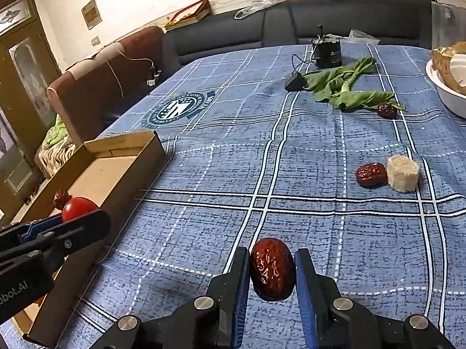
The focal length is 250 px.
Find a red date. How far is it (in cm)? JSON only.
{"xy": [271, 269], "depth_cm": 10.7}
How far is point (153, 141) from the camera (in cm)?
30.1
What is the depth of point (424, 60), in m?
0.396
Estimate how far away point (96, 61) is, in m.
1.156
